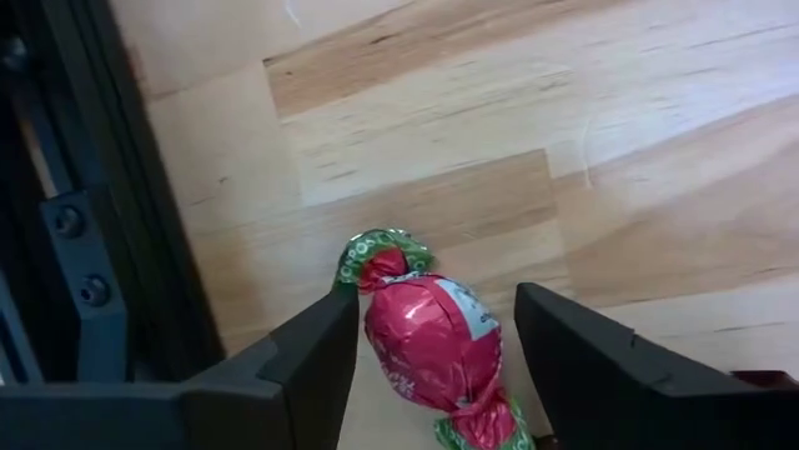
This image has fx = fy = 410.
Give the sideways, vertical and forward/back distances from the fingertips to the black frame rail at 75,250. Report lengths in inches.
left: 4.0 in, up: 0.4 in, forward: 0.2 in
